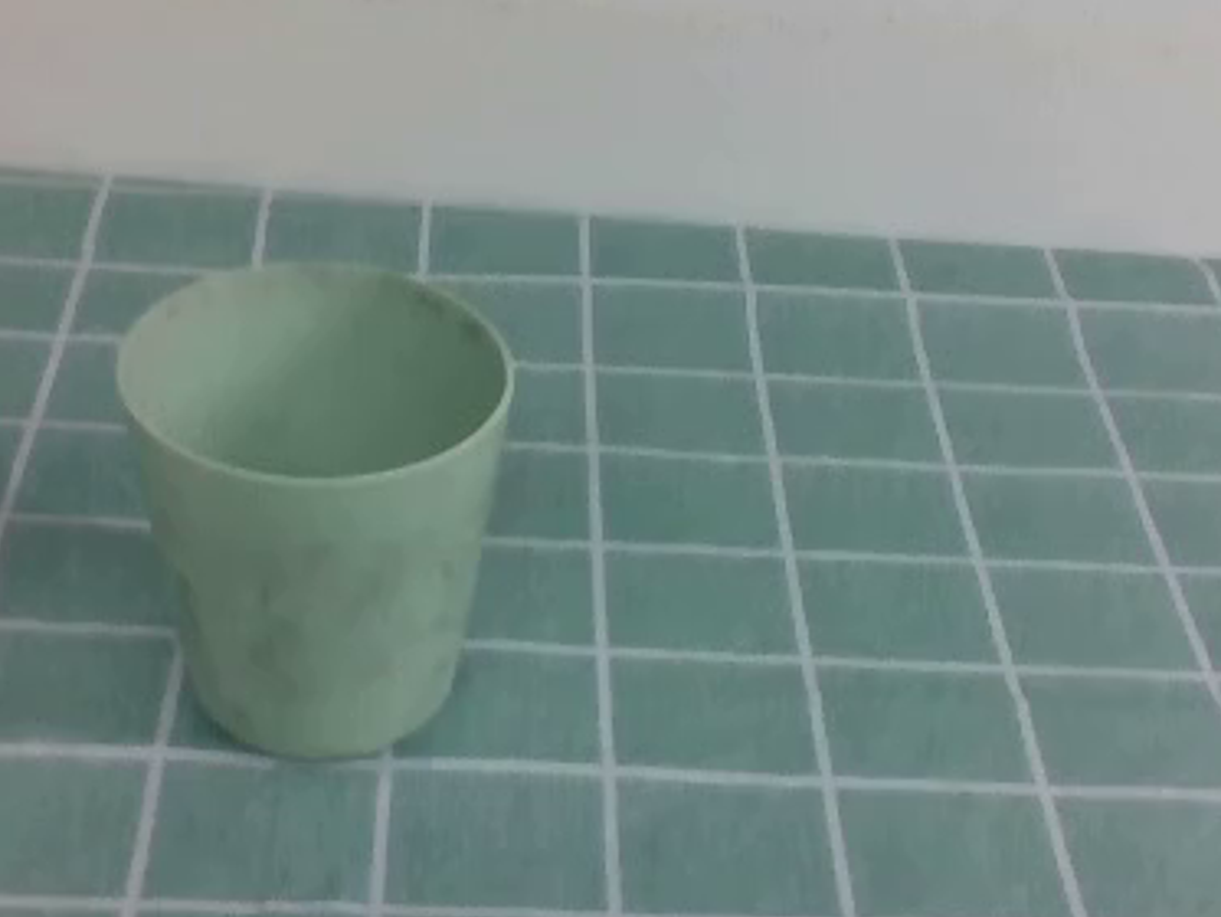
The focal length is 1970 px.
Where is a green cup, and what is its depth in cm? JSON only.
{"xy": [322, 545], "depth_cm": 37.8}
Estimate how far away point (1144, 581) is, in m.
0.516
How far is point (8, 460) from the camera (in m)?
0.511
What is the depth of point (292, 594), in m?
0.389
